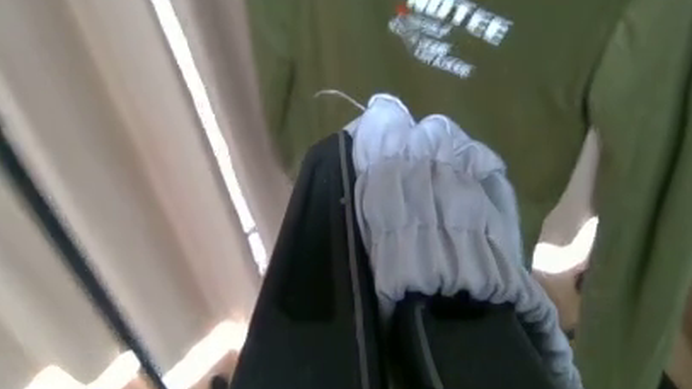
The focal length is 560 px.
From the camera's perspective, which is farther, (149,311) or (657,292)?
(149,311)

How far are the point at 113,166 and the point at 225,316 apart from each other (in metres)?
0.36

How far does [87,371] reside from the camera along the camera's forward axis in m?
1.02

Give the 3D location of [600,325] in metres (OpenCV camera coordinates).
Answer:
(0.200, 0.102, 0.448)

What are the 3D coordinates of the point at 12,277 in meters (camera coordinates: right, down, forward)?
(-0.508, 0.126, 0.816)

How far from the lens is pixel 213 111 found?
0.68 metres

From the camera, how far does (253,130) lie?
711mm

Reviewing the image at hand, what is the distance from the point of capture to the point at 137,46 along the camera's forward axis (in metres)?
0.60

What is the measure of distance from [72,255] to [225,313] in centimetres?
47.1

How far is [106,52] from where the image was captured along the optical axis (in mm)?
594

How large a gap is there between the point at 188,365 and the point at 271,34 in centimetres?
72.0

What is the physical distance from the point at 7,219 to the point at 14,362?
365mm

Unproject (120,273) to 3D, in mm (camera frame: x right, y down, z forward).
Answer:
(-347, 120, 833)

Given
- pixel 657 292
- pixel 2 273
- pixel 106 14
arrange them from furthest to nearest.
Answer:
pixel 2 273
pixel 106 14
pixel 657 292

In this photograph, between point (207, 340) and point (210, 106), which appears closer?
point (210, 106)

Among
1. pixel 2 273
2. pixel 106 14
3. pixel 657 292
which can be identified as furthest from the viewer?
pixel 2 273

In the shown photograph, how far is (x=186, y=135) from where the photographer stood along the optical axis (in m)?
0.69

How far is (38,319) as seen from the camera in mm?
894

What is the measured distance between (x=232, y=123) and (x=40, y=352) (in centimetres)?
60.0

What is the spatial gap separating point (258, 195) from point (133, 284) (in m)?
0.26

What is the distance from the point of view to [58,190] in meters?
0.71

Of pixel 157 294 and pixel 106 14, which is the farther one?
pixel 157 294

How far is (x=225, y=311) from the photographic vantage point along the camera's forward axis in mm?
942
